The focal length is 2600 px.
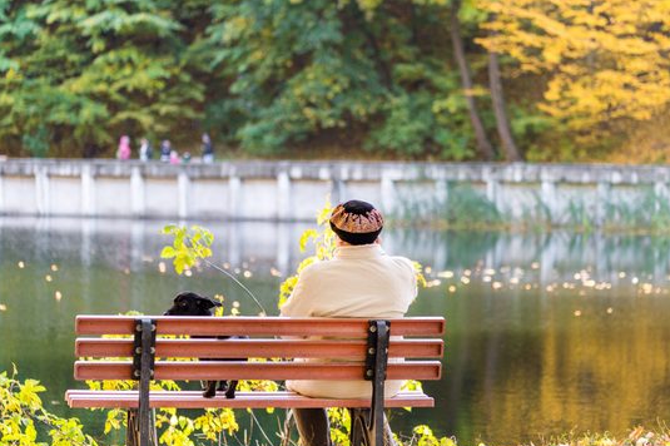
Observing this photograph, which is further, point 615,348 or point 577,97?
point 577,97

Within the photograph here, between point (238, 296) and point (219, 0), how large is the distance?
124ft

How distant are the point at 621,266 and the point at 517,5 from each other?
69.1ft

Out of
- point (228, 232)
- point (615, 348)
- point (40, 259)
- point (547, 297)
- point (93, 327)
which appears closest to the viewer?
point (93, 327)

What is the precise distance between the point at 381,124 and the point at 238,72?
4.23 m

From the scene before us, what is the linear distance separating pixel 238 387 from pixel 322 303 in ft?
18.9

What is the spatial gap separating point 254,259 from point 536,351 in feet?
56.9

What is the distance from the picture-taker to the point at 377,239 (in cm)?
1197

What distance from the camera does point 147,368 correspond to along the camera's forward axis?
11.1 meters

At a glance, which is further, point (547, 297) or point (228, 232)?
point (228, 232)

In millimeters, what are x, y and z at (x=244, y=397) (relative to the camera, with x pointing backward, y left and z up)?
(-11849, 411, -797)

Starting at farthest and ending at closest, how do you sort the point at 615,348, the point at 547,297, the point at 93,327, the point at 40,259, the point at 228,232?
1. the point at 228,232
2. the point at 40,259
3. the point at 547,297
4. the point at 615,348
5. the point at 93,327

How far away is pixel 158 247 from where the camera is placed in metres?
51.6

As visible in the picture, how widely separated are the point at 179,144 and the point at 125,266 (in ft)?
104

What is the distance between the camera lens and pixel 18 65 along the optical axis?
7285 centimetres

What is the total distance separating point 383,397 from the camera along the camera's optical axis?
11711 millimetres

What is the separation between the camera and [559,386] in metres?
25.6

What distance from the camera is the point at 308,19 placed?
67.2 meters

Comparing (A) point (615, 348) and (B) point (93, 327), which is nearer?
(B) point (93, 327)

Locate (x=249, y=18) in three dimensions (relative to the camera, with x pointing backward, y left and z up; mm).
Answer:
(-69033, 2259, 5433)

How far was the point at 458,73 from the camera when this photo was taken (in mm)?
70511

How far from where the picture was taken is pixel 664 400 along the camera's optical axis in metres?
24.4

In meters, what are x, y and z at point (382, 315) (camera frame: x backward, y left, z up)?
(-11.77, -0.22, -0.42)
